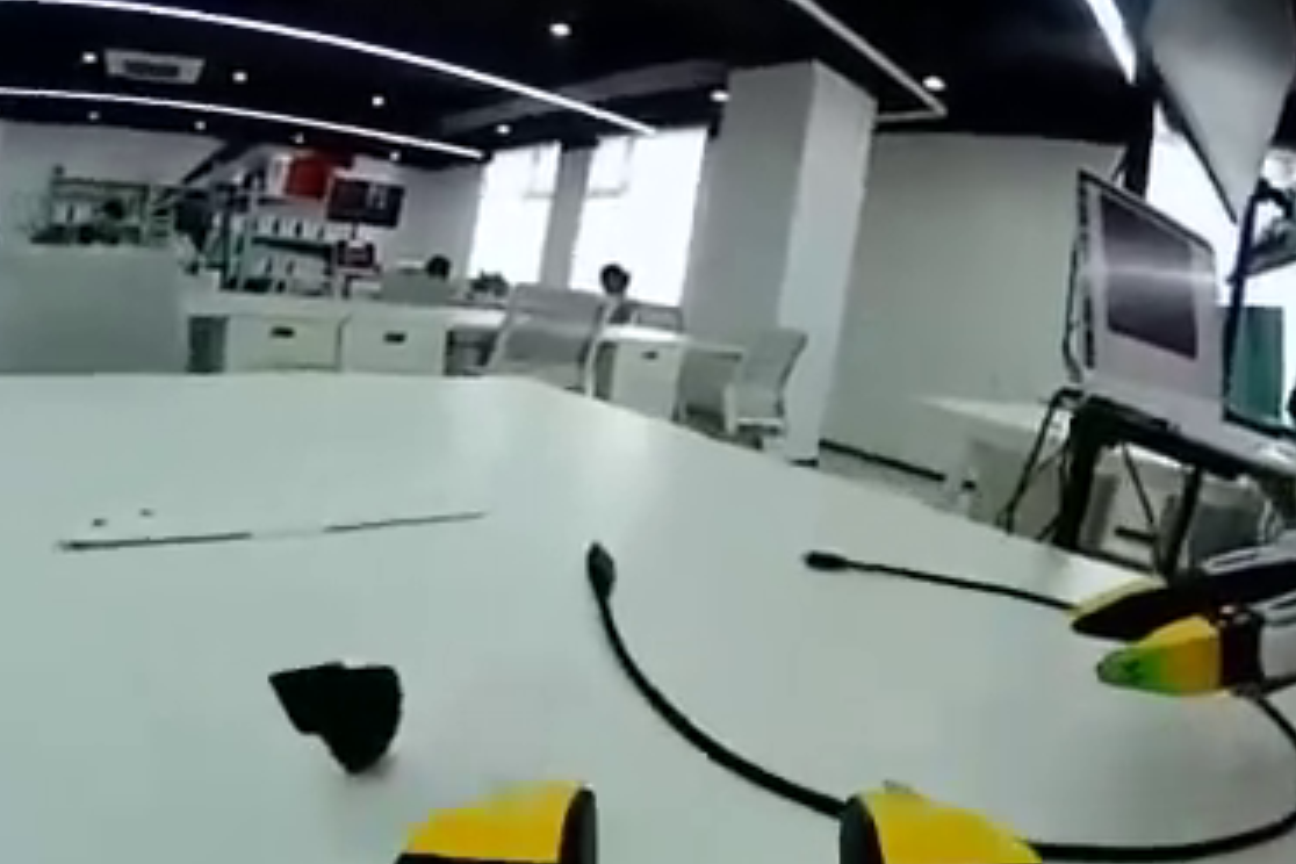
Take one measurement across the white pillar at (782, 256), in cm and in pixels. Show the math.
Real size ≈ 102.6 cm
Opposite edges: (694, 242), (849, 268)
Size in pixels = √((849 − 694)² + (268 − 242)²) = 157 px
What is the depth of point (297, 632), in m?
0.295
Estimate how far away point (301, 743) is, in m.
0.220
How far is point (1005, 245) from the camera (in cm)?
462.5
